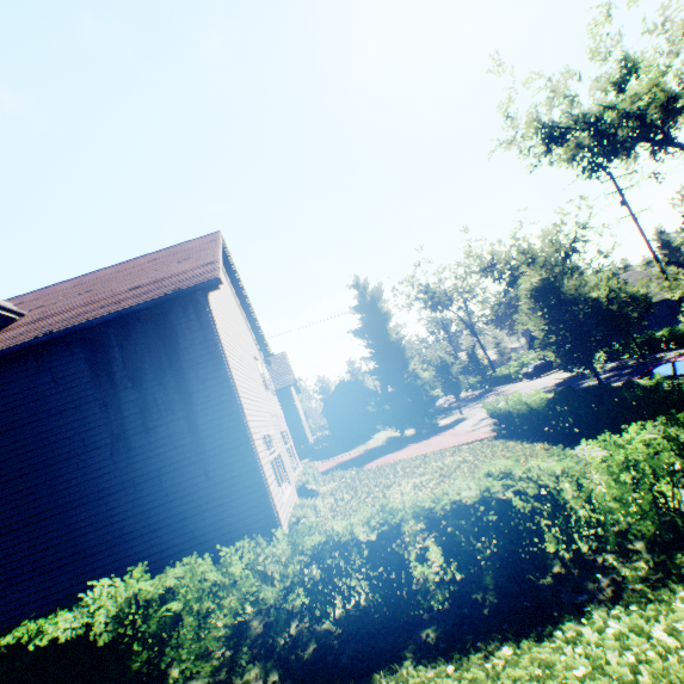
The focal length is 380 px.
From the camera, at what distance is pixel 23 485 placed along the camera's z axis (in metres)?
8.93

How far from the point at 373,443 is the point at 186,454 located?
973 inches

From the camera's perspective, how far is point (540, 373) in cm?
4368

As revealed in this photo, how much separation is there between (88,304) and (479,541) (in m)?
11.5

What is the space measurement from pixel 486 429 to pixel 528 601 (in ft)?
66.0

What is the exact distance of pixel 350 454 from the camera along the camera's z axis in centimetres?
2950

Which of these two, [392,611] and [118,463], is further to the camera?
[118,463]

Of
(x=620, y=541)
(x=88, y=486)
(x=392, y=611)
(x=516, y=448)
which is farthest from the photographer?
(x=516, y=448)

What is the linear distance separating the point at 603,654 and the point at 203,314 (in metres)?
9.65

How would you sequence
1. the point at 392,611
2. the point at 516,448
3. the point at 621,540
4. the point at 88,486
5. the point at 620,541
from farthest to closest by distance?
1. the point at 516,448
2. the point at 88,486
3. the point at 621,540
4. the point at 620,541
5. the point at 392,611

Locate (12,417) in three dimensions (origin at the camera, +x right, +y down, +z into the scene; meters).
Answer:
(-8.20, 1.88, 9.24)

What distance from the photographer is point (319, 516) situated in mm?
10565

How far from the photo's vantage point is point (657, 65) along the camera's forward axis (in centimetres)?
2183

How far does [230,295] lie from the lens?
15676 mm

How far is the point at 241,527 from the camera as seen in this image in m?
9.01

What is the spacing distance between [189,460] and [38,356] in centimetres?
475

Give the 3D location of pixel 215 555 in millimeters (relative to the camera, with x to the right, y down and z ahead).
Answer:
(-3008, 5089, 8846)

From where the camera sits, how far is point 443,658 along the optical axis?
4354 mm

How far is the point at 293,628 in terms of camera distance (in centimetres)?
553

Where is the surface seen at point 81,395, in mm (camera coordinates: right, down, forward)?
(-6574, 1369, 9437)

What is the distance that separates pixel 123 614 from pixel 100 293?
31.1ft

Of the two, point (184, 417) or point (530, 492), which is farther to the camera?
point (184, 417)

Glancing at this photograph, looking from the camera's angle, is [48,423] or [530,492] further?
[48,423]
